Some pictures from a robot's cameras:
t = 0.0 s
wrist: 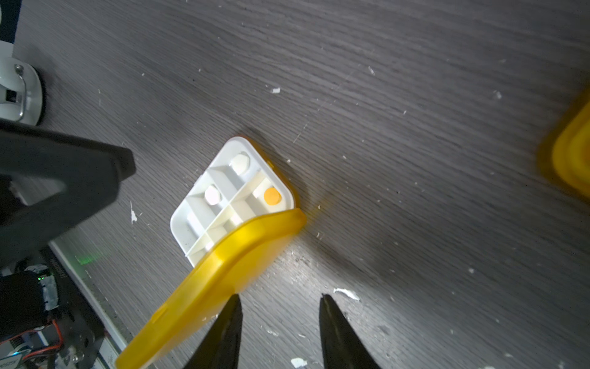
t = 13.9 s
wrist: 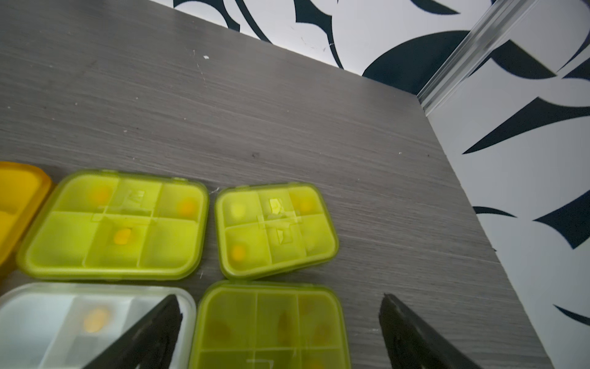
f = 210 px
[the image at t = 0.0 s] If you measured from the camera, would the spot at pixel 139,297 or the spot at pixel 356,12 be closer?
The spot at pixel 356,12.
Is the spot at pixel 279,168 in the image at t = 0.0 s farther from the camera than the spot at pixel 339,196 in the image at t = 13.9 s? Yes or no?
No.
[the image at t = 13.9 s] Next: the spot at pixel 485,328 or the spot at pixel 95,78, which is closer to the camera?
The spot at pixel 485,328.
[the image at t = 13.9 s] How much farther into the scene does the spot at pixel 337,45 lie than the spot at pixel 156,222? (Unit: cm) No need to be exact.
27 cm.
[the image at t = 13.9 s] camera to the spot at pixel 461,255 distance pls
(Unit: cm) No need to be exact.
23 cm.
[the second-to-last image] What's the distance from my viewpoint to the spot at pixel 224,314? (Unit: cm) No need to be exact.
8 cm.
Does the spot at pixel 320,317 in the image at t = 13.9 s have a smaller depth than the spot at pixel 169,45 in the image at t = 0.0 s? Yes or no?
Yes.
